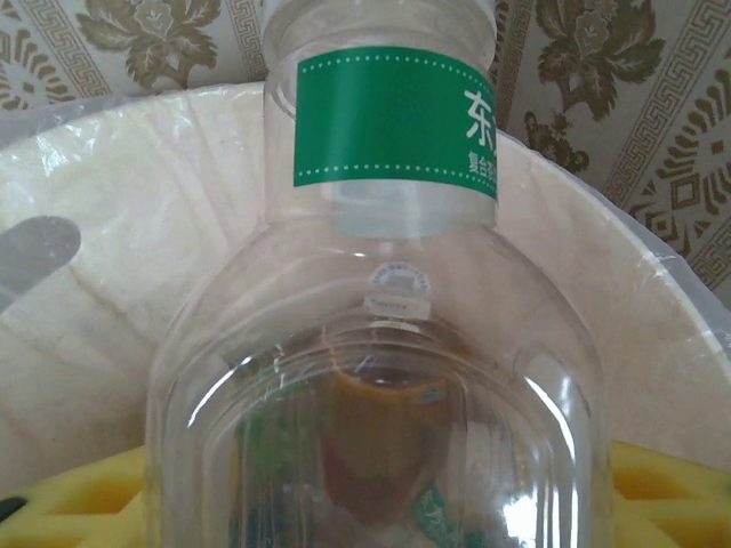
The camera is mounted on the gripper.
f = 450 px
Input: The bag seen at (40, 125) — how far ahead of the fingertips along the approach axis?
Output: ~0.101 m
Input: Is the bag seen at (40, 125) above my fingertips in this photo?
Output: yes
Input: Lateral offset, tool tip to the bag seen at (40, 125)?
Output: 0.121 m to the left
